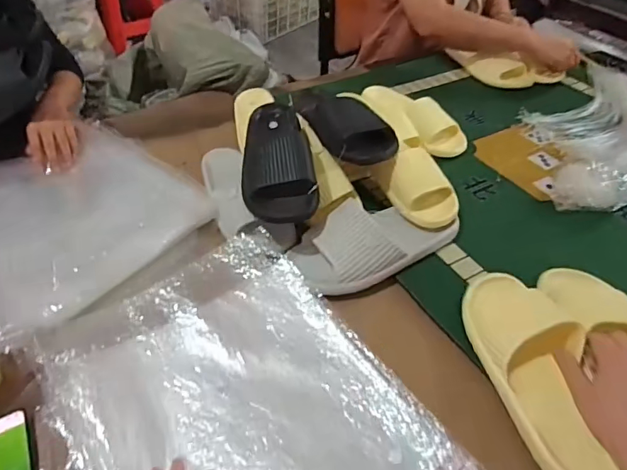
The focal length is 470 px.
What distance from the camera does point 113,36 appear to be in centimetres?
233.6

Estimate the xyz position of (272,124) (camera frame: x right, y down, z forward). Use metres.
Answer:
(-0.073, -0.192, 0.784)

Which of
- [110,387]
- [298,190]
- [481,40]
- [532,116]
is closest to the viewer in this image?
[110,387]

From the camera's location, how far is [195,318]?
0.60 metres

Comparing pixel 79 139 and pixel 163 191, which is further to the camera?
pixel 79 139

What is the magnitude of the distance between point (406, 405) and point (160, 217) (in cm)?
41.1

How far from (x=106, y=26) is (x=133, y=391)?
2.36 m

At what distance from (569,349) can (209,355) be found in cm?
40.9

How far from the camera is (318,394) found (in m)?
0.55

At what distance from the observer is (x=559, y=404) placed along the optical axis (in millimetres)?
544

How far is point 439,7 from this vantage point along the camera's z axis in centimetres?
110.0

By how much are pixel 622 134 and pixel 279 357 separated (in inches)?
34.54

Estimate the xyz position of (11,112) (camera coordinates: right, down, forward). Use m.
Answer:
(-0.517, -0.209, 0.743)

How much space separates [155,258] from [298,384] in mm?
258

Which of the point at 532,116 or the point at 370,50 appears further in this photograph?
the point at 370,50

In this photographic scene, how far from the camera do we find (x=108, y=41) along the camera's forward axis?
231.9 centimetres

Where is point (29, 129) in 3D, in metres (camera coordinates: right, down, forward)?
(-0.500, -0.184, 0.768)

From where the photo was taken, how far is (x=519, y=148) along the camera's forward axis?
0.94 metres

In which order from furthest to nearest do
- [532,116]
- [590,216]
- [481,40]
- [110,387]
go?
[481,40], [532,116], [590,216], [110,387]

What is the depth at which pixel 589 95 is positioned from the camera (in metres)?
1.10

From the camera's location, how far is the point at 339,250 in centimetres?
65.4

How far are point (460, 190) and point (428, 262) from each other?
20.6 cm

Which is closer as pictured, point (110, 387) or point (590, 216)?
point (110, 387)
